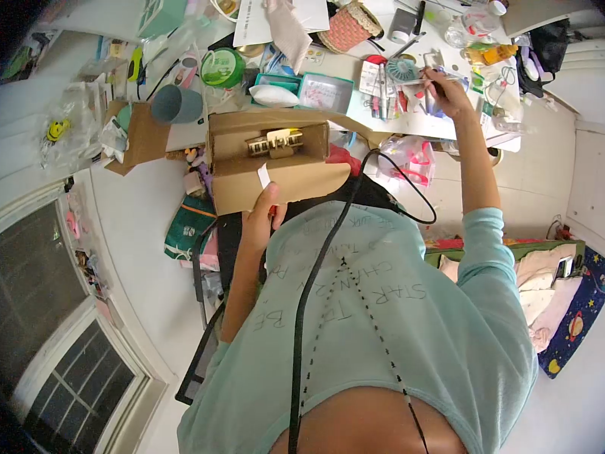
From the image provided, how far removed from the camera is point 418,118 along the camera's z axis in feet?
1.444

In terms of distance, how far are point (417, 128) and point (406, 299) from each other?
417mm

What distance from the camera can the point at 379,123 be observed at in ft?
1.539

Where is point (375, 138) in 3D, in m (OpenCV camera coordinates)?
(0.308, -0.384, 0.919)

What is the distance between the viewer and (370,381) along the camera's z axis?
151mm

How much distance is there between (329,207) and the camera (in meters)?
0.415

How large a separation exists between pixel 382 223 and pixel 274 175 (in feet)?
0.686

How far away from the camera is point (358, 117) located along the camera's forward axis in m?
0.481

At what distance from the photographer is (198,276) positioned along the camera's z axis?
84.1 centimetres

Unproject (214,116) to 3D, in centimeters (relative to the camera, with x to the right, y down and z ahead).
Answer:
(-10.4, -12.8, 23.4)

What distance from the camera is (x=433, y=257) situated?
36.36 inches

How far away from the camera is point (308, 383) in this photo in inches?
6.43

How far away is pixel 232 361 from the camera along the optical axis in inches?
8.42

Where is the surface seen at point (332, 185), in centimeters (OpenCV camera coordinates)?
(4.3, -6.0, 32.5)

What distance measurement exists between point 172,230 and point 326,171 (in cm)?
93.9
